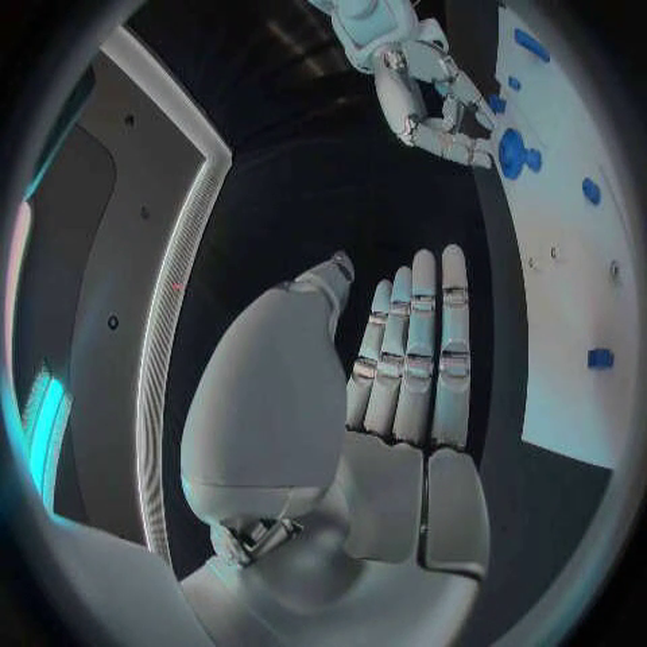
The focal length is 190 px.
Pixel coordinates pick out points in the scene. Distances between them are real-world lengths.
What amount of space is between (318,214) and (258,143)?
46.13 inches

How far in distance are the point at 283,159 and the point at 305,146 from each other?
0.506 feet

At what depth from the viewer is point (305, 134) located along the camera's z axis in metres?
0.941

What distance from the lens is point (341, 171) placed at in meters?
0.714

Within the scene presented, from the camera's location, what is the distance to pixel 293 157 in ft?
3.017

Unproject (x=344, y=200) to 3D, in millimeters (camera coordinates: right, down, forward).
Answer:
(69, -388, 666)

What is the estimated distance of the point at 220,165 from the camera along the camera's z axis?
1358 mm

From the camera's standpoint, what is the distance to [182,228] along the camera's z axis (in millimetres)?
1091

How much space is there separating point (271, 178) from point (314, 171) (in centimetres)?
33.2

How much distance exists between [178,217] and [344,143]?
1.297m

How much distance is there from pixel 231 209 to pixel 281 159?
434 mm

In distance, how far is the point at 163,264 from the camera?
97.2 centimetres

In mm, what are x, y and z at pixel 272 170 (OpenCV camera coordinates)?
(-338, -765, 976)

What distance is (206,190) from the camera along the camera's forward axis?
4.137ft

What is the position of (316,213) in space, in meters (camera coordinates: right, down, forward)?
(-0.045, -0.363, 0.713)

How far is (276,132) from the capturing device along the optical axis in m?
1.115

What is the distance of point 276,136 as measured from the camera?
110.4 centimetres
